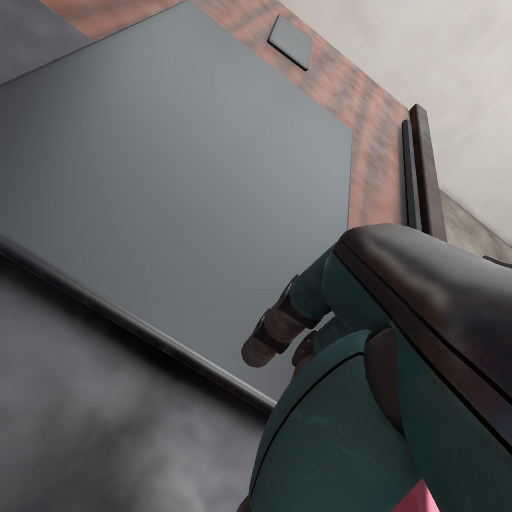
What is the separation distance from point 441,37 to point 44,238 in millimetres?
2990

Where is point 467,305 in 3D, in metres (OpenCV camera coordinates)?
(0.033, 0.008, 0.074)

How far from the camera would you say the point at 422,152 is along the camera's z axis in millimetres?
754

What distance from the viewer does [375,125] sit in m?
0.757

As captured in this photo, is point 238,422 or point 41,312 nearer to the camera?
point 41,312

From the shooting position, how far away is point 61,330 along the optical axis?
0.227 m

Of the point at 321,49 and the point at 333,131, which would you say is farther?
the point at 321,49

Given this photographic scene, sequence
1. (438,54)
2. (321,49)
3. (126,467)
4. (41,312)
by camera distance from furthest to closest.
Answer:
(438,54), (321,49), (41,312), (126,467)

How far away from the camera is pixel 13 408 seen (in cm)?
19.4

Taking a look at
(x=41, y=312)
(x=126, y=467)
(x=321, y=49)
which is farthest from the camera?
(x=321, y=49)

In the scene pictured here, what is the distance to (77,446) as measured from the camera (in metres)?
0.199

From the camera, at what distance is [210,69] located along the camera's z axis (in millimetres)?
483

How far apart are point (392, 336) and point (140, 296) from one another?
174 mm

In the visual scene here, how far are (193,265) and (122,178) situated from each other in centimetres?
7.1

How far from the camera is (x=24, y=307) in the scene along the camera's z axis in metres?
0.223

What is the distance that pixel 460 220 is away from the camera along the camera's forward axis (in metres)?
3.087

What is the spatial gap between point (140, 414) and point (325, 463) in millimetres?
158

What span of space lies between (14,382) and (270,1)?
835mm

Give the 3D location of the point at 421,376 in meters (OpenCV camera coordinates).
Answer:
(0.025, 0.018, 0.072)

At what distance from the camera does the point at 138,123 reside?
34.2 centimetres

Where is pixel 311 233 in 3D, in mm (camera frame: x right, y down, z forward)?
(45, -18, 387)

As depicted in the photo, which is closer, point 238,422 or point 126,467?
point 126,467

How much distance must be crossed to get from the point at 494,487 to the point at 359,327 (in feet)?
0.180
